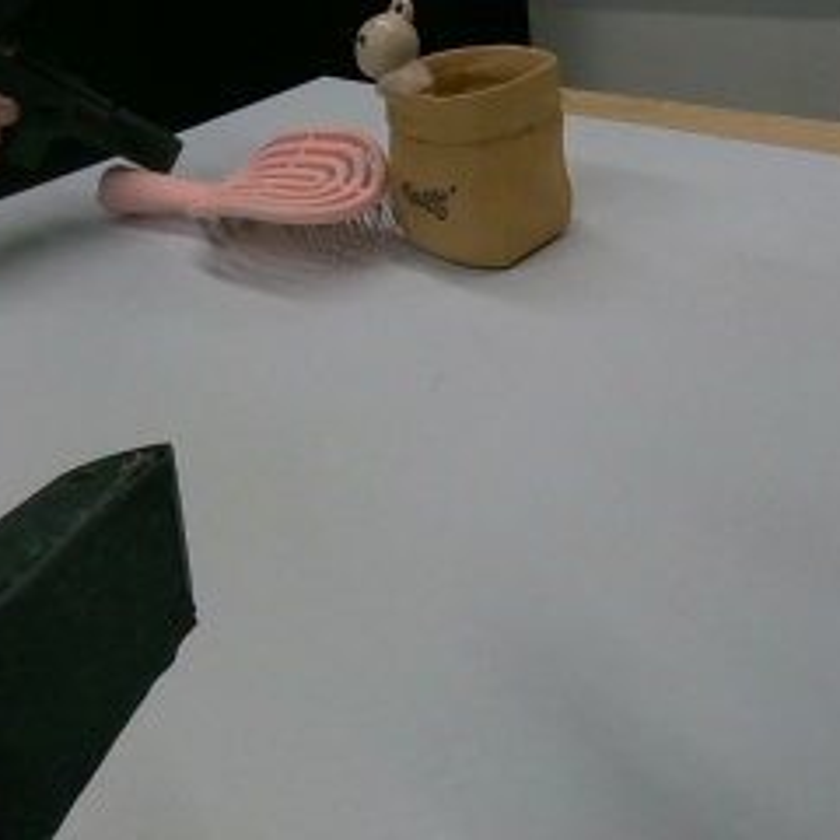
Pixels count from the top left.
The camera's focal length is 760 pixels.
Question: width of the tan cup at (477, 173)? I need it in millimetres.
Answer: 73 mm.

